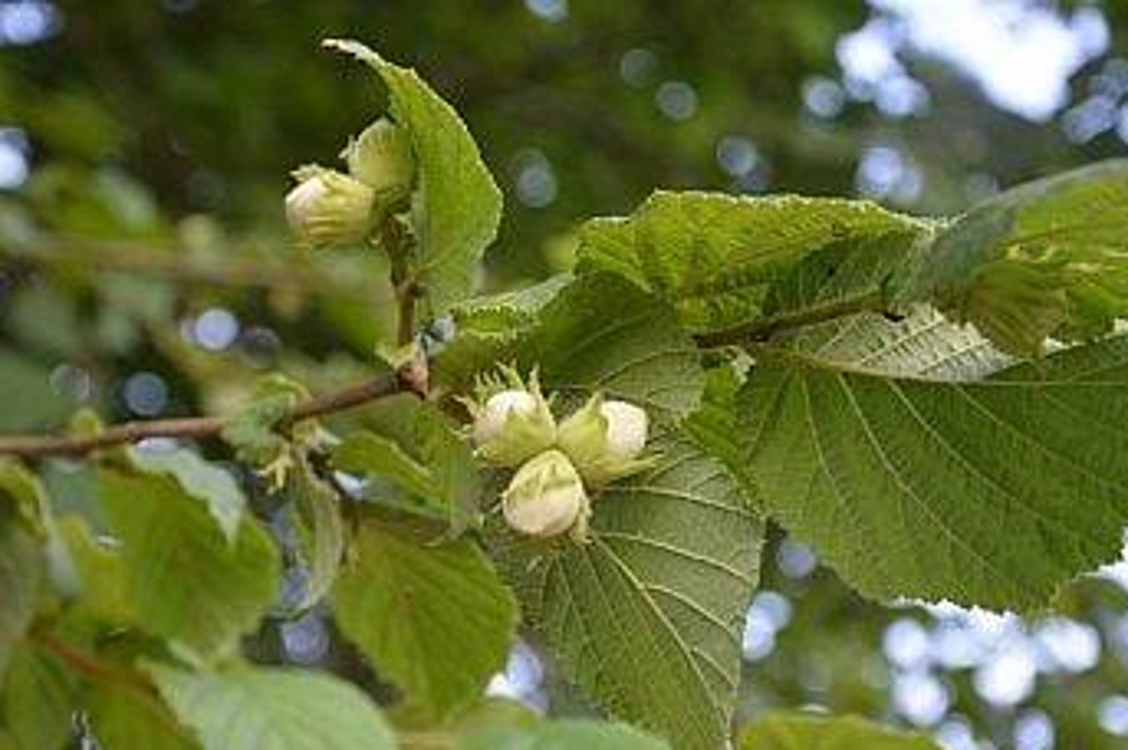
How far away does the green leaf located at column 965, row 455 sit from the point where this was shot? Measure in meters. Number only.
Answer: 0.65
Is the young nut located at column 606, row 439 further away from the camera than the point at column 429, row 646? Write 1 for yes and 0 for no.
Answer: 0
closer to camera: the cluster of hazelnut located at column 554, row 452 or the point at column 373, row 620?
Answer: cluster of hazelnut located at column 554, row 452
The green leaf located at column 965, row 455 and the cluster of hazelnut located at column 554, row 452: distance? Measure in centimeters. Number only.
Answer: 8
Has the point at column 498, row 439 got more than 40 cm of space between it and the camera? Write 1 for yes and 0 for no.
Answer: 1
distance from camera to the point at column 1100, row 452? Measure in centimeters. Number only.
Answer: 65
